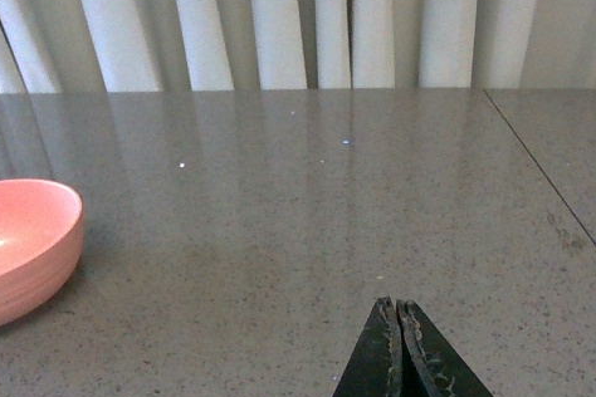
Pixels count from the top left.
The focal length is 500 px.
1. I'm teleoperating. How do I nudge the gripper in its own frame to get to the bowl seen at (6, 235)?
left 0.264 meters; down 0.148 meters; forward 0.242 meters
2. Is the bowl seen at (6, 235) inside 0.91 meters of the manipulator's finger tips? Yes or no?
yes
